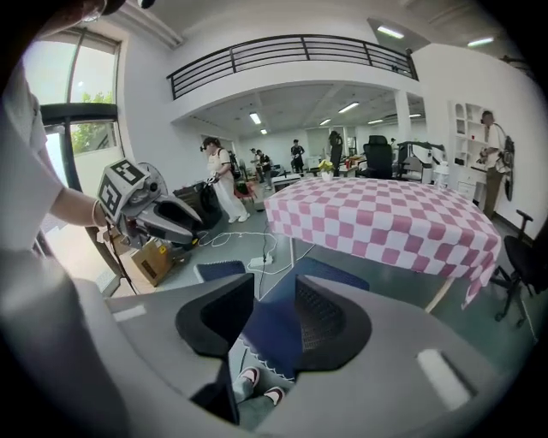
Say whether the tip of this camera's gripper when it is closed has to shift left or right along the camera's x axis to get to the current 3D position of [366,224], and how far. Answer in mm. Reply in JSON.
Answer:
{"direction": "right", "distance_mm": 370}

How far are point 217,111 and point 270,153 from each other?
10.015 ft

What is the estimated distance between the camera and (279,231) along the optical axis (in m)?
0.844

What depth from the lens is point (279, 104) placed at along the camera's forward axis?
10.135 feet

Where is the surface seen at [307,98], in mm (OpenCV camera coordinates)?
(945, -3198, 2797)

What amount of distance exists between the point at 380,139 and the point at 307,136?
4.114 m

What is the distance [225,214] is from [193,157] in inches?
71.09

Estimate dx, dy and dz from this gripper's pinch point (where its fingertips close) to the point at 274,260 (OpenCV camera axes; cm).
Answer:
(1.5, 42.8, 118.3)

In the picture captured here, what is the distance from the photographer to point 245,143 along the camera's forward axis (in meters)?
5.359

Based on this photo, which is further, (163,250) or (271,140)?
(271,140)

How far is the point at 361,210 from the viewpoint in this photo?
1.476 ft

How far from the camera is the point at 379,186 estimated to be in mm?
633

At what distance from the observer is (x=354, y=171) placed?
8.781ft

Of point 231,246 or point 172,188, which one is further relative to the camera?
point 172,188

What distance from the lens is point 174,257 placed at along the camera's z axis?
146.0cm

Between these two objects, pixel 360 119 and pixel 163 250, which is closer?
pixel 163 250

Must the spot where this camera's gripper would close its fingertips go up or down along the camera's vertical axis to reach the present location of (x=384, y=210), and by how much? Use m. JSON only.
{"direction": "up", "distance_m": 0.066}

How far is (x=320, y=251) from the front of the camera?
4.231 ft

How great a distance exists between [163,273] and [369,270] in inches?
89.40

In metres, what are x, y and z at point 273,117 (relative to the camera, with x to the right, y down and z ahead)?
(-0.003, -3.498, 4.028)

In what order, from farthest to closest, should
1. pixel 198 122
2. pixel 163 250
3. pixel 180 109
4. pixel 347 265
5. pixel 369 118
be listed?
1. pixel 369 118
2. pixel 198 122
3. pixel 180 109
4. pixel 163 250
5. pixel 347 265

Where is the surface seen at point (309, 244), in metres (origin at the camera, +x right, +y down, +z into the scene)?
(0.412, 0.346, 1.429)

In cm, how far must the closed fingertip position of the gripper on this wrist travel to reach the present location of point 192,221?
19.2

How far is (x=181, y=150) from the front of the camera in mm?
2465

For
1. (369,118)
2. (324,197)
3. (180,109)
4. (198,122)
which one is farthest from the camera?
(369,118)

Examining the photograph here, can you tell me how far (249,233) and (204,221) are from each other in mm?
936

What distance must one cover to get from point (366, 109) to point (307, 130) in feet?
8.182
